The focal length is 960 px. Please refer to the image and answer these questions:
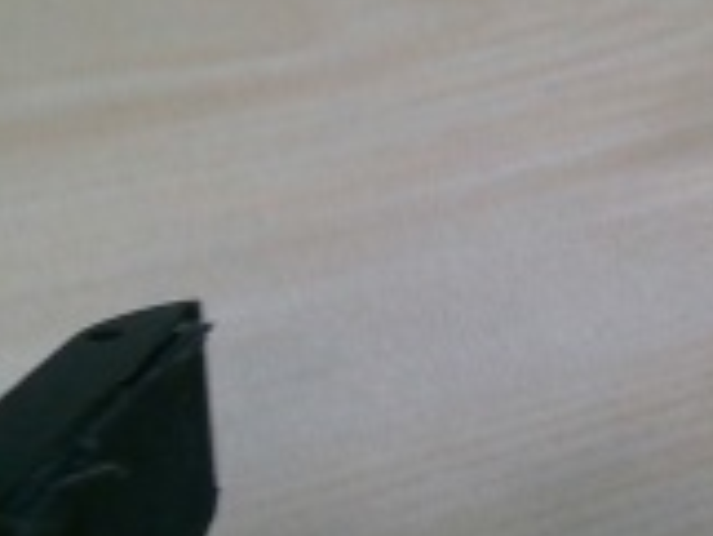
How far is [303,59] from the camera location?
0.537ft

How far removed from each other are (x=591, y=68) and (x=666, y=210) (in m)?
0.031

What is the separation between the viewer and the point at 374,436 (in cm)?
13.0

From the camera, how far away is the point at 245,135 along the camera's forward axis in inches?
6.12

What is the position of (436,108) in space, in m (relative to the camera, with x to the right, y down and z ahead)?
(0.014, -0.026, 0.160)

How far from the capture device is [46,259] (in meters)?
0.142

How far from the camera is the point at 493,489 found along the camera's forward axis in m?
0.127

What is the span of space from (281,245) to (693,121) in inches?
2.94

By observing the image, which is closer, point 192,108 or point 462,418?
point 462,418

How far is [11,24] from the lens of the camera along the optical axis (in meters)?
0.164

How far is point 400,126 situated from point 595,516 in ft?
0.228

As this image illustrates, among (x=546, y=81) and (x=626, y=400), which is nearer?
(x=626, y=400)

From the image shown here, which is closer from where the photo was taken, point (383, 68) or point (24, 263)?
point (24, 263)

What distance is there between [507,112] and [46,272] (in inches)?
2.96

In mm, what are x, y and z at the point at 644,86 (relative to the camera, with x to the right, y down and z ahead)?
(51, -32, 165)

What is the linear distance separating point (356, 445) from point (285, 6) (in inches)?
3.14

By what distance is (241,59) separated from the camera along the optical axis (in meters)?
0.163

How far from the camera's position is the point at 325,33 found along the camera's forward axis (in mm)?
167

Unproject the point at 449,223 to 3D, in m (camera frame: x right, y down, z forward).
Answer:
(0.015, -0.007, 0.149)

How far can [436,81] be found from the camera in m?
0.163
